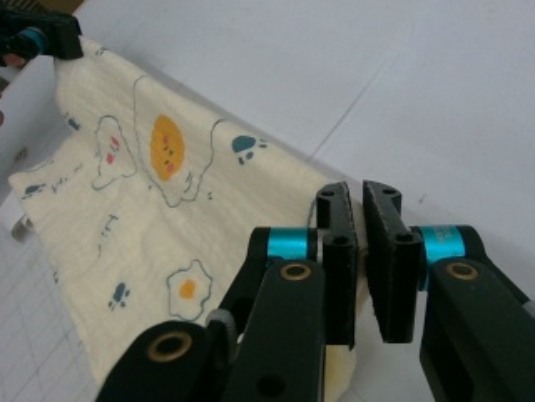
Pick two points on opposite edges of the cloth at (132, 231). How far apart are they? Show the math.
Physical span ≈ 13.9 cm
Opposite edges: (77, 330), (203, 106)
Span in pixels = √((203 − 77)² + (330 − 106)²) = 257 px
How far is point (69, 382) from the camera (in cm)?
18.4
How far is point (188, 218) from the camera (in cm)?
19.5
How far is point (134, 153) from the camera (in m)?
0.233
